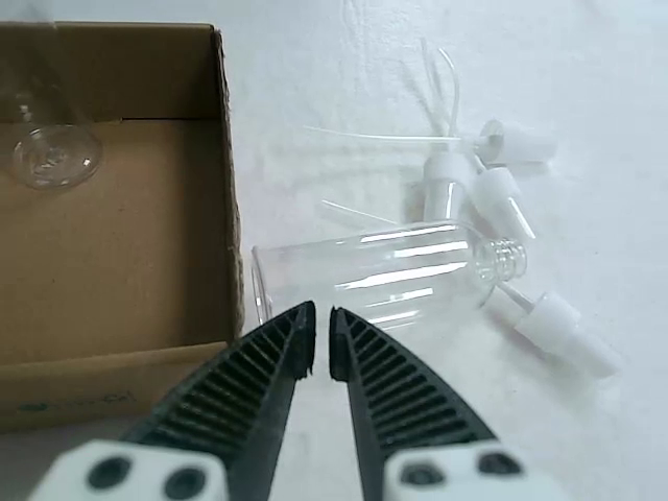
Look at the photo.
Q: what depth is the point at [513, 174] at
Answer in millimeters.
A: 263 mm
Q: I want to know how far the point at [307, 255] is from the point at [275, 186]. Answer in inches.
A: 1.7 in
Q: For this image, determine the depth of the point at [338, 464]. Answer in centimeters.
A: 17.4 cm
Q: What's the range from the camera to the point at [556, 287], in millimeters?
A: 229 mm
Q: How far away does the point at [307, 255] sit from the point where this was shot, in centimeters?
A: 21.6 cm
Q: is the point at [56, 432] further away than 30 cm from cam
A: no
